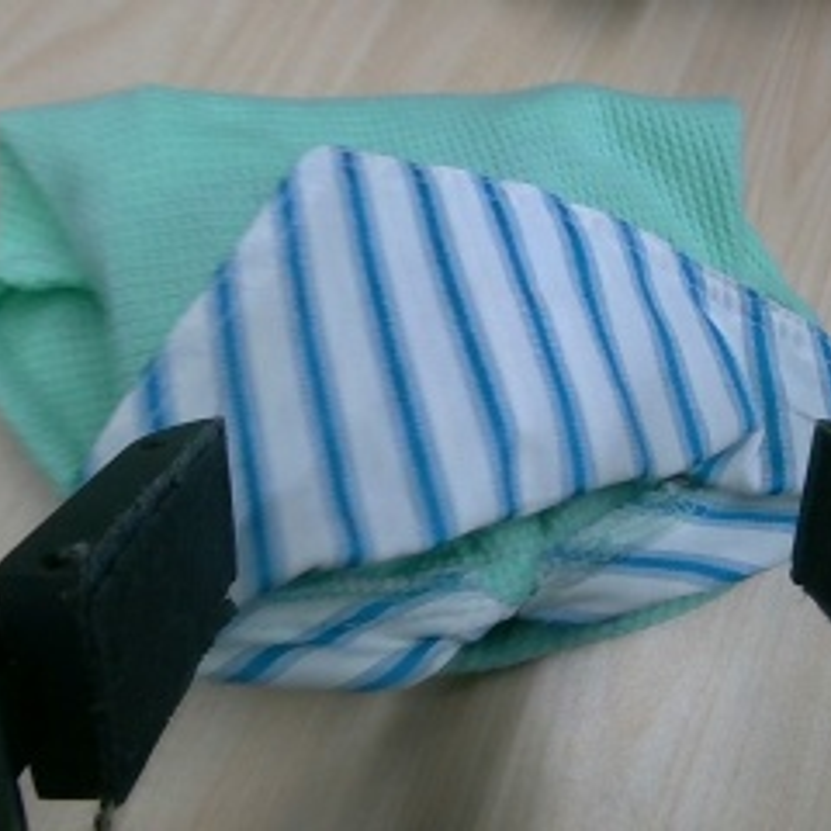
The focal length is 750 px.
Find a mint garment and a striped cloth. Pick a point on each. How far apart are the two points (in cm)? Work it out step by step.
Mint garment: pixel (140, 171), depth ≈ 15.3 cm
Striped cloth: pixel (472, 361), depth ≈ 13.3 cm
Offset in the image plane ≈ 7.9 cm
Depth offset = 15.3 - 13.3 = 2.0 cm
Straight-line distance = √(offset in the image plane² + depth offset²) = √(7.9² + 2.0²) = 8.1 cm
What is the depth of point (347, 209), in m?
0.131
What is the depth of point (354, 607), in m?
0.127
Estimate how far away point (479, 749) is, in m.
0.138
